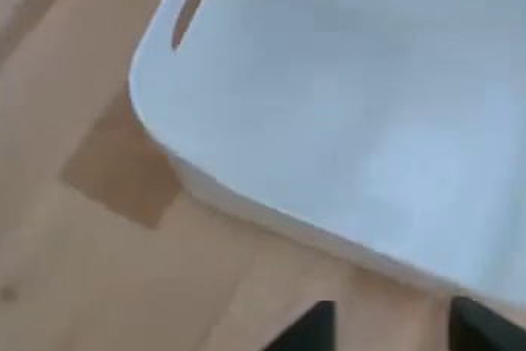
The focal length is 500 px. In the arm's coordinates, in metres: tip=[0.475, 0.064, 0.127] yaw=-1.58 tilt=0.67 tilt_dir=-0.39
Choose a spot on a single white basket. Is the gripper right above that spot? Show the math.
Single white basket: at (415, 127)
Going straight down, the gripper lands at: (280, 344)
Offset right in the image ≈ 0.071 m
Offset up in the image ≈ 0.118 m
Image right, in the arm's axes = (cos(yaw), sin(yaw)) = (cos(-1.58), sin(-1.58)) = (-0.009, -1.000)
Image up, in the arm's axes = (-sin(yaw), cos(yaw)) = (1.000, -0.009)
Move = offset right × image right + offset up × image up = 0.071 × (-0.009, -1.000) + 0.118 × (1.000, -0.009) = (0.117, -0.072) m
Goal = tip + move = (0.475, 0.064) + (0.117, -0.072) = (0.592, -0.008) m
Length of the move = √(0.117² + (-0.072)²) = 0.137 m
Lined up (within 0.02 m)? 0.137 ≥ 0.02, so no
